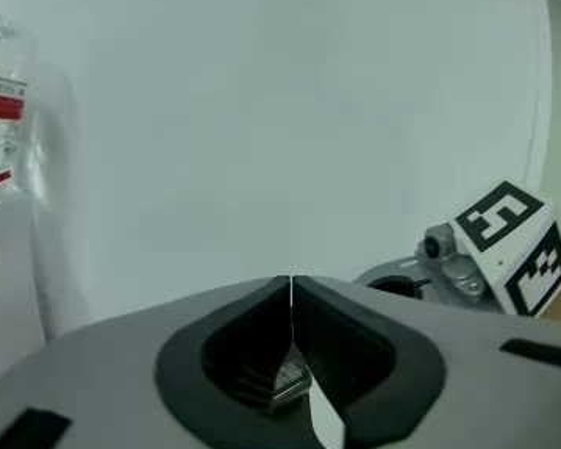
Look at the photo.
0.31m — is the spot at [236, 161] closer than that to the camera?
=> No.
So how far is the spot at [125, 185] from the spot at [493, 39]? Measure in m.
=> ~1.168m.
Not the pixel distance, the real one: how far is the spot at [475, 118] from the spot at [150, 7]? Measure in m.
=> ~0.968m.
